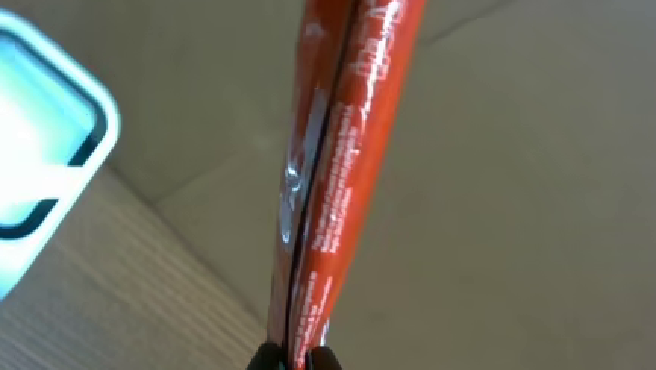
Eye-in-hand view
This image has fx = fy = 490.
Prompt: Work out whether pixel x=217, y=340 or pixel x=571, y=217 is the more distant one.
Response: pixel x=217, y=340

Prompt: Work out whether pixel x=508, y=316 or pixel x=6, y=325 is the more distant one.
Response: pixel x=508, y=316

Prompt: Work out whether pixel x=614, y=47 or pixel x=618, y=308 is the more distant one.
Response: pixel x=618, y=308

